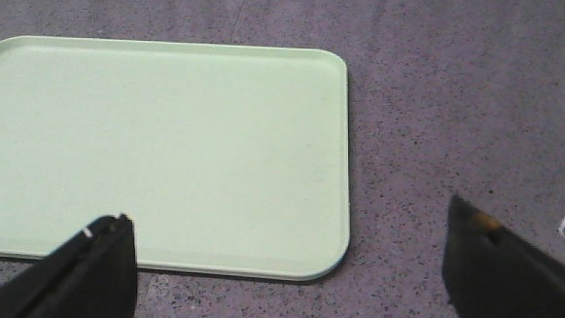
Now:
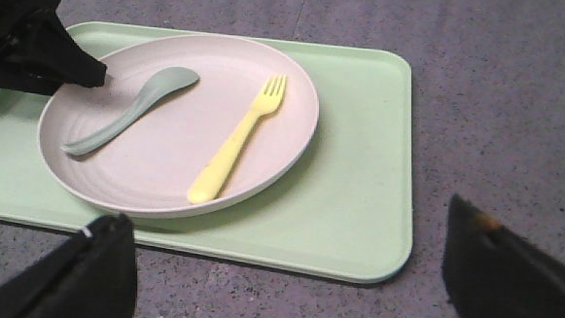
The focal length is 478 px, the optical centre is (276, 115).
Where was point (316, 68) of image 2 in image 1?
[255, 70]
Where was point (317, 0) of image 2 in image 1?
[255, 3]
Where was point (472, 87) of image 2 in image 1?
[405, 79]
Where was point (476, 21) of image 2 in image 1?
[409, 16]
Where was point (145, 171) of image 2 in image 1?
[79, 187]
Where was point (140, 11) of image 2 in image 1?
[73, 22]
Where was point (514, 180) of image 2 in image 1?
[446, 167]
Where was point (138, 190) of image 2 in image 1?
[72, 206]
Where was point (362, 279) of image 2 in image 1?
[302, 276]
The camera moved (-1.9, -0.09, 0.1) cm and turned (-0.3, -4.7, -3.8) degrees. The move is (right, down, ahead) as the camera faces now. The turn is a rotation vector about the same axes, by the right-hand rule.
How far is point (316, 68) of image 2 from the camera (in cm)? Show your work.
Same point in image 1: (255, 70)
Lens distortion: small
Corrected for the turn = (255, 70) rotated by (0.3, 4.7, 3.8) degrees = (297, 67)
Disparity in x = 297 - 316 = -19 px
Pixels from centre = 297 - 276 = 21 px
Depth = (focal length * move right - pixels from centre * move ahead) / disparity = (478 * (-1.9) - 21 * 0.1) / (-19) = (-908.2 - 2.1) / (-19) = -910.3 / (-19) = 47.9 cm
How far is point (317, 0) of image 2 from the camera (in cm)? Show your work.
Same point in image 1: (255, 3)
Lens distortion: small
Corrected for the turn = (255, 3) rotated by (0.3, 4.7, 3.8) degrees = (302, 0)
Disparity in x = 302 - 317 = -15 px
Pixels from centre = 302 - 276 = 26 px
Depth = (focal length * move right - pixels from centre * move ahead) / disparity = (478 * (-1.9) - 26 * 0.1) / (-15) = (-908.2 - 2.6) / (-15) = -910.8 / (-15) = 60.7 cm
